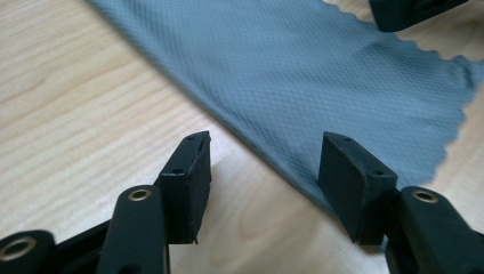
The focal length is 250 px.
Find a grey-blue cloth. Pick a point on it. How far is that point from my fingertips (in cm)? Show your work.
Where the fingertips would meet: pixel (264, 151), depth ≈ 11.2 cm
Grey-blue cloth: pixel (292, 70), depth ≈ 13.7 cm
Ahead = object depth - fingertip depth = 13.7 - 11.2 = 2.5 cm
Right of the fingertips ≈ 1.8 cm
Down from the fingertips ≈ -4.3 cm
Straight-line distance = √(ahead² + right² + down²) = √(2.5² + 1.8² + (-4.3)²) = 5.3 cm
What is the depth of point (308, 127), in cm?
12.0
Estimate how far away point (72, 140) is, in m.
0.115
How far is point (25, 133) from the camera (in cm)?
11.7
